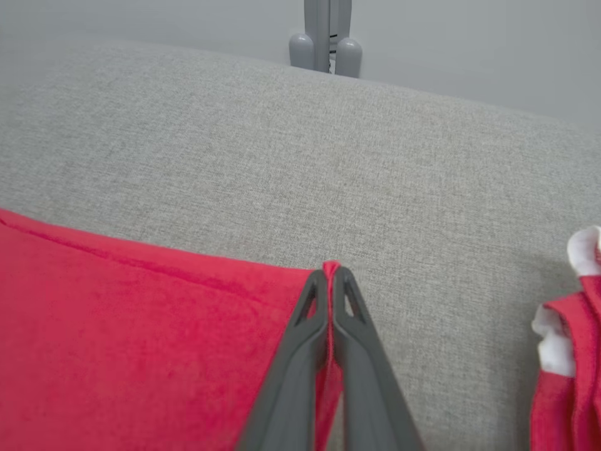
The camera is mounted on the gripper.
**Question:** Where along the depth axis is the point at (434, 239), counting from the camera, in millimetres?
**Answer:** 152 mm.

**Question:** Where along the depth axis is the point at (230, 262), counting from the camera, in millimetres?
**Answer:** 139 mm.

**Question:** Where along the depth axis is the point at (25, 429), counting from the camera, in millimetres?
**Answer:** 108 mm.

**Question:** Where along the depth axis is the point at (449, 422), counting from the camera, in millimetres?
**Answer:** 113 mm.

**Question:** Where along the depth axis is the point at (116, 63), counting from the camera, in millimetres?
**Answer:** 244 mm.

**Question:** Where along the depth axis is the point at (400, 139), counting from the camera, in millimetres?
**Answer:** 192 mm.

